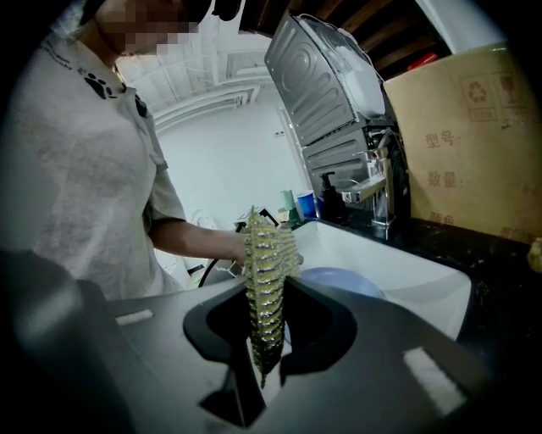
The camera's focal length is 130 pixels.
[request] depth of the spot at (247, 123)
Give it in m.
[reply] 2.05 metres
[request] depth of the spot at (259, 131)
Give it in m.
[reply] 2.15 metres
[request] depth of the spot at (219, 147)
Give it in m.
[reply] 1.96 metres
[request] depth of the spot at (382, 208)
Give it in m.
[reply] 0.23 metres
